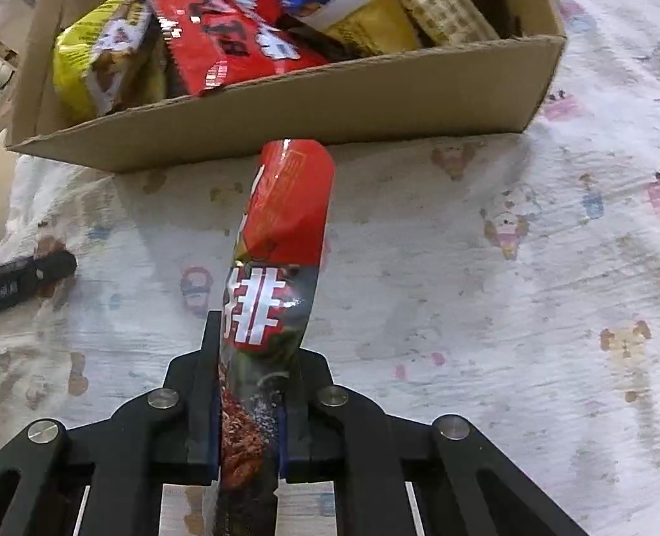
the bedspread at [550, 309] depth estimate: 14.1 cm
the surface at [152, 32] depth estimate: 16.4 cm
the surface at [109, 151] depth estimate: 19.0 cm
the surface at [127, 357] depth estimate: 19.8 cm
